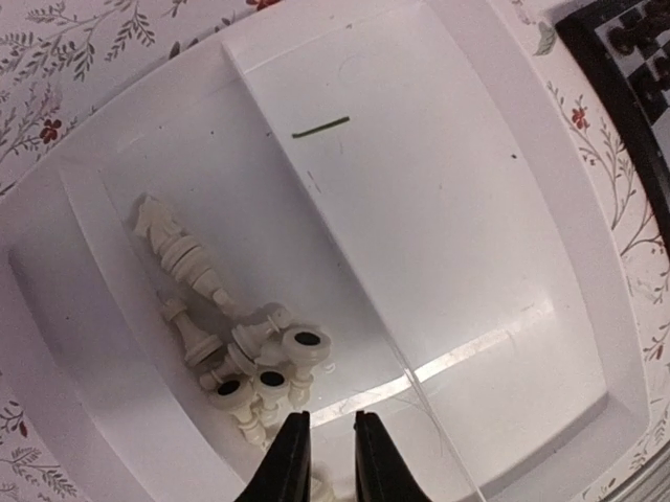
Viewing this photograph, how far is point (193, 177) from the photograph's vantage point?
0.14 m

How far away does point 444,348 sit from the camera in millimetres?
152

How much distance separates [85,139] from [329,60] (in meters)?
0.12

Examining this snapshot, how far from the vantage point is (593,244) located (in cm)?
14.3

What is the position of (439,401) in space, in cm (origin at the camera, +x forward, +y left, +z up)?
(15.3, -5.0, -7.3)

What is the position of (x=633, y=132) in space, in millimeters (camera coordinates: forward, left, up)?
(144, -169, 64)

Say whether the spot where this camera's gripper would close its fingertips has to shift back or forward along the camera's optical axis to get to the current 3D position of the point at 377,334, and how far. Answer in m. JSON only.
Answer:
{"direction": "forward", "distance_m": 0.056}

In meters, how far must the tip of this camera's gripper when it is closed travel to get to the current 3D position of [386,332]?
0.06

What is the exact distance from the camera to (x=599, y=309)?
15.0 cm

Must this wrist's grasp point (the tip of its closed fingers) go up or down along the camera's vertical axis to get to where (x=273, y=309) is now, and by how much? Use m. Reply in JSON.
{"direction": "up", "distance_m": 0.026}

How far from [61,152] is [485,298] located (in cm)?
21.7

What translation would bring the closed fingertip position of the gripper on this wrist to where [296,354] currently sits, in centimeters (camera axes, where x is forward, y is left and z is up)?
(4.8, 1.5, 0.7)

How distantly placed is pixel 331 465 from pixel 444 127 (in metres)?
0.17

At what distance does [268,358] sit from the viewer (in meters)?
0.14

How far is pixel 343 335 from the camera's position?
14.9 centimetres

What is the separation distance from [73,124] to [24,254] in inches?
2.86

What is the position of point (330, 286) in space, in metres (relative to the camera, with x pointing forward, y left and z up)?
(0.148, 0.001, -0.017)

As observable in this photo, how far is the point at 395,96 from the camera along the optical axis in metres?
0.15

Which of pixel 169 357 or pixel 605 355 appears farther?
pixel 605 355

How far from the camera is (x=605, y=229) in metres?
0.13

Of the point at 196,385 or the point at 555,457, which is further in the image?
the point at 555,457

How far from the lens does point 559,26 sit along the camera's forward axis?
0.15m

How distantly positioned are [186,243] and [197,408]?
0.07 meters

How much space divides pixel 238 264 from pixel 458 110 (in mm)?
119

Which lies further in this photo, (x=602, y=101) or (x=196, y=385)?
(x=602, y=101)
